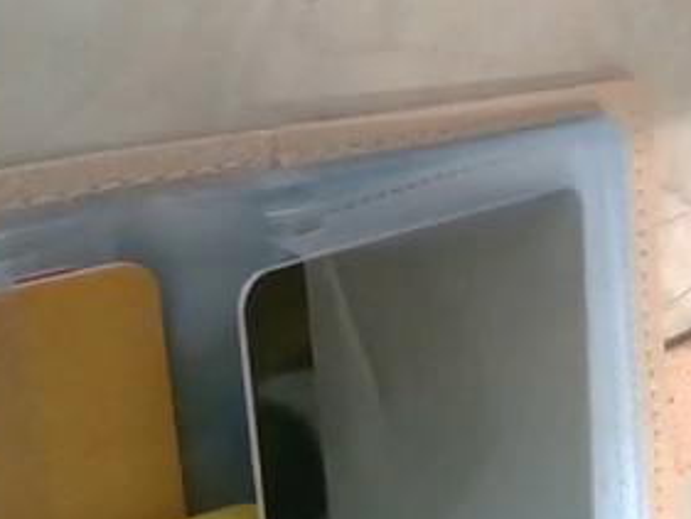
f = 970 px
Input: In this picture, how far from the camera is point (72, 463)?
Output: 89 mm
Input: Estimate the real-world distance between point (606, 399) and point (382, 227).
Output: 43 mm
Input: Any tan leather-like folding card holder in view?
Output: yes
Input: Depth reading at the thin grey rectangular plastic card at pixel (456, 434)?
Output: 117 mm
